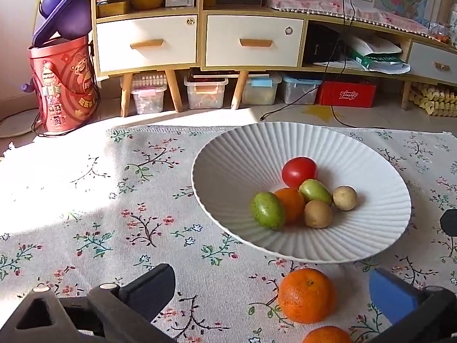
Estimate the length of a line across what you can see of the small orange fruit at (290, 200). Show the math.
Real size ≈ 3.3 cm
Edges: (286, 187), (298, 221)
Size in pixels = √((298 - 286)² + (221 - 187)²) = 36 px
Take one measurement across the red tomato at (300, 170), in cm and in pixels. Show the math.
Real size ≈ 3.9 cm
Edges: (282, 181), (315, 162)
Size in pixels = √((315 - 282)² + (181 - 162)²) = 38 px
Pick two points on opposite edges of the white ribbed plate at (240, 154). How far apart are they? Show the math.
Real size ≈ 20.5 cm
Edges: (191, 175), (411, 209)
Size in pixels = √((411 - 191)² + (209 - 175)²) = 223 px
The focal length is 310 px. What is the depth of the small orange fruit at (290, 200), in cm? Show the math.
Distance = focal length · real size / size in pixels = 310 · 3.3 / 36 = 28.4 cm
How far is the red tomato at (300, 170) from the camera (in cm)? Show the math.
Distance = focal length · real size / size in pixels = 310 · 3.9 / 38 = 31.8 cm
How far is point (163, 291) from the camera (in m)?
0.120
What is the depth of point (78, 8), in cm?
79.1
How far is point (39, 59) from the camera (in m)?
0.803
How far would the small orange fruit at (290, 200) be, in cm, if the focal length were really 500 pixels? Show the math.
Distance = focal length · real size / size in pixels = 500 · 3.3 / 36 = 45.8 cm
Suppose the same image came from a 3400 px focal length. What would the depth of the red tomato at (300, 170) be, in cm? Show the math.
Distance = focal length · real size / size in pixels = 3400 · 3.9 / 38 = 348.9 cm
